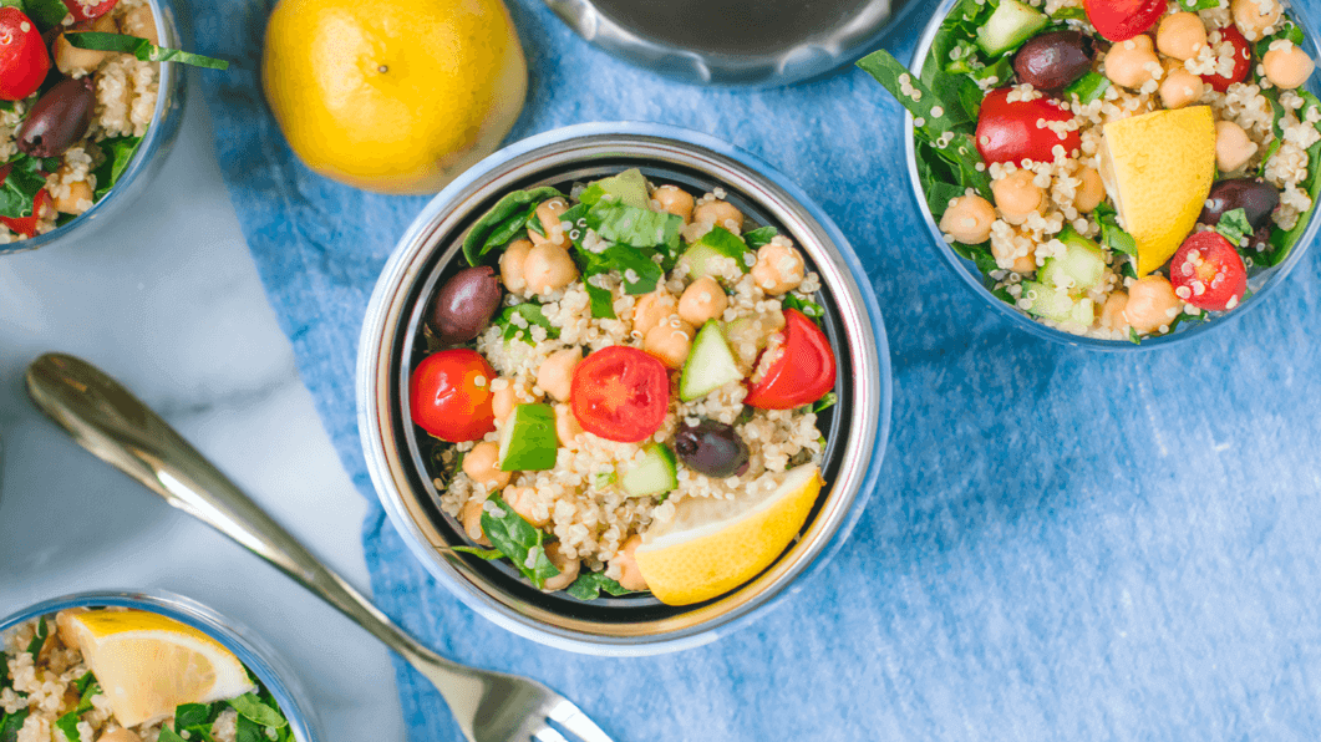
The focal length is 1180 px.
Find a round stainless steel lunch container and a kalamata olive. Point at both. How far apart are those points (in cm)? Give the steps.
Round stainless steel lunch container: at (446, 258), depth ~ 27.5 cm
Kalamata olive: at (1053, 60), depth ~ 27.2 cm
Offset across the image ~ 14.8 cm
Depth offset = 27.5 - 27.2 = 0.3 cm
Distance = sqrt(offset across the image**2 + depth offset**2) = sqrt(14.8**2 + 0.3**2) = 14.8 cm
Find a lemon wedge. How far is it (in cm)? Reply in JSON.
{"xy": [155, 664], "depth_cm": 28.4}
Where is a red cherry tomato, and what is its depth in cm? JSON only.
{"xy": [621, 394], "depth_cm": 24.6}
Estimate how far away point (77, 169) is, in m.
0.284
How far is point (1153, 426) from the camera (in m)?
0.323
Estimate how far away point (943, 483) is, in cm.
32.1
